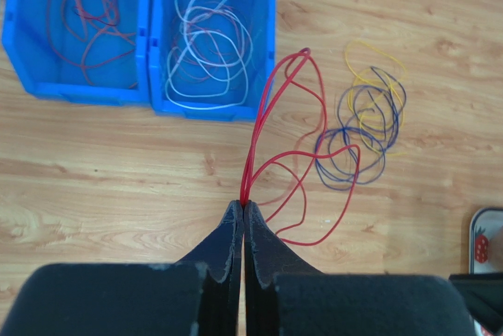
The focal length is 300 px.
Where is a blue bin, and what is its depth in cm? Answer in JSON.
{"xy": [51, 78], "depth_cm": 41.9}
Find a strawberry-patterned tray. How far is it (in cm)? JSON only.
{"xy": [492, 217], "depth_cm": 53.4}
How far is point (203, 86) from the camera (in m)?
0.47
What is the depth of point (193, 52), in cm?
47.0
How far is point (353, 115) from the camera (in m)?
0.52
